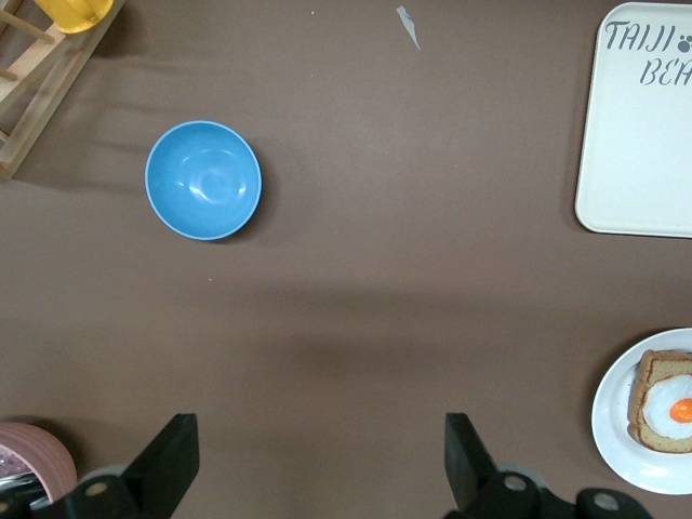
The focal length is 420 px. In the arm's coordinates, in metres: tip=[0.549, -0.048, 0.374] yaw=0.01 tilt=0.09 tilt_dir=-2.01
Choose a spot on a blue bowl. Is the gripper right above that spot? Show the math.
Blue bowl: at (202, 177)
Going straight down, the gripper lands at: (353, 262)
Offset right in the image ≈ -0.184 m
Offset up in the image ≈ 0.109 m
Image right, in the arm's axes = (cos(yaw), sin(yaw)) = (cos(0.01), sin(0.01)) = (1.000, 0.010)
Image up, in the arm's axes = (-sin(yaw), cos(yaw)) = (-0.010, 1.000)
Move = offset right × image right + offset up × image up = -0.184 × (1.000, 0.010) + 0.109 × (-0.010, 1.000) = (-0.185, 0.107) m
Goal = tip + move = (0.549, -0.048) + (-0.185, 0.107) = (0.364, 0.059) m
Distance to move = √((-0.185)² + 0.107²) = 0.214 m
Lined up (within 0.02 m)? 0.214 ≥ 0.02, so no
